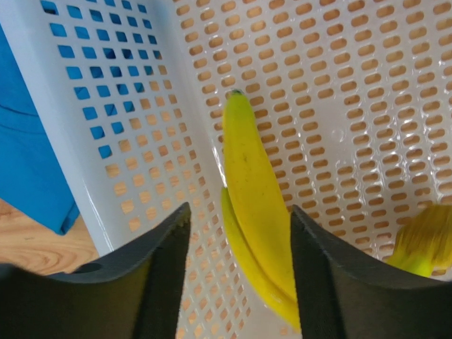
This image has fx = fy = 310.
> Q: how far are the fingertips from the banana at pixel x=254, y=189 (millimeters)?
roughly 35 mm
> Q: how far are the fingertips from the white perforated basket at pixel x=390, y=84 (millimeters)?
roughly 135 mm
